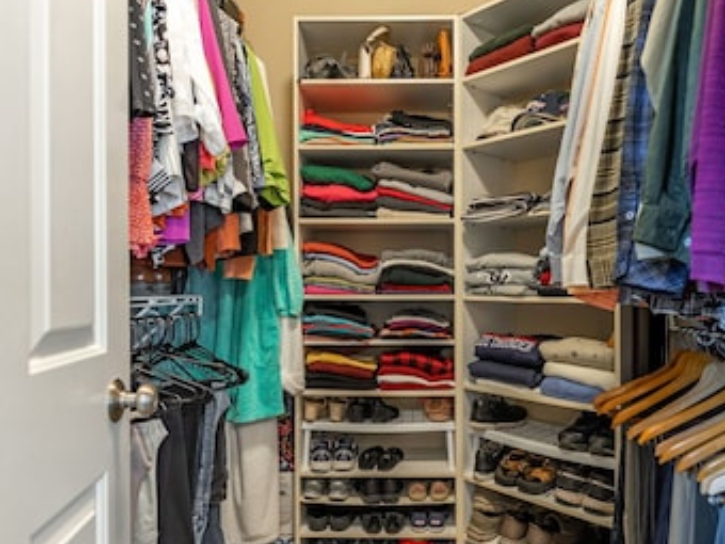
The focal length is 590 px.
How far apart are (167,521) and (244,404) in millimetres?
703

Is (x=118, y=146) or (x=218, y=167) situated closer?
(x=118, y=146)

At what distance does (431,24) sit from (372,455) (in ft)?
5.28

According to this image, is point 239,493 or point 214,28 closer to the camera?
point 214,28

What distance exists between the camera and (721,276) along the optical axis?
28.3 inches

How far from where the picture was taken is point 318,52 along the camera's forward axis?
2.41 m

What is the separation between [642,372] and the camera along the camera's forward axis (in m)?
1.66

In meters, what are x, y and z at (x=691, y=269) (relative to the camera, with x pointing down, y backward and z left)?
(0.00, -0.75, -0.44)

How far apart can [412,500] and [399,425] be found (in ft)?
0.93

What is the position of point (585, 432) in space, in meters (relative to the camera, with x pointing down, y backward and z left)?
(0.50, -1.78, -0.70)

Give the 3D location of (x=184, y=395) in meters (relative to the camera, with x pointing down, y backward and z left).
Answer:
(0.31, -1.49, 0.43)

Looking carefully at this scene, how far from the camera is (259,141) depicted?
178cm

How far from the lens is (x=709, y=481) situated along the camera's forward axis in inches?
31.6

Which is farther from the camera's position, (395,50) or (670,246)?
(395,50)

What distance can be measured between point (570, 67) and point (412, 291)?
0.92 meters

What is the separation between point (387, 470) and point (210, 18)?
156 cm

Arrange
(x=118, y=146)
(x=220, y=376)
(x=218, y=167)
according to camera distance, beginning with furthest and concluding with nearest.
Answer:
(x=220, y=376), (x=218, y=167), (x=118, y=146)

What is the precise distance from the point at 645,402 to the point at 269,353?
1.25m

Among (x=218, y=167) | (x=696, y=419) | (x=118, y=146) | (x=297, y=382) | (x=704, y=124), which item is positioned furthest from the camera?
(x=297, y=382)

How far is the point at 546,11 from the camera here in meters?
2.04

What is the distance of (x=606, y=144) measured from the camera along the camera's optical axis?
1.09 meters

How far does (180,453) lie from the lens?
139cm

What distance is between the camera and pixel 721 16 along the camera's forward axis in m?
0.75
